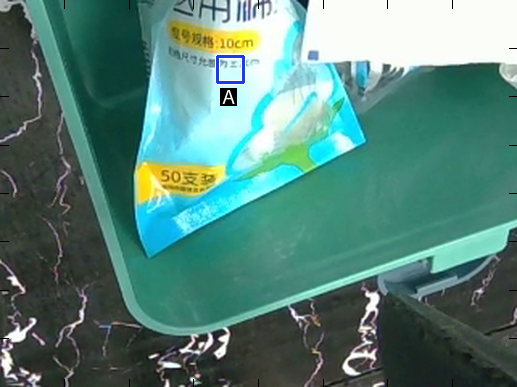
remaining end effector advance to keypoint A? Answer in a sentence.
It's 5.9 centimetres.
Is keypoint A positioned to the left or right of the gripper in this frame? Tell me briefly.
My answer: right.
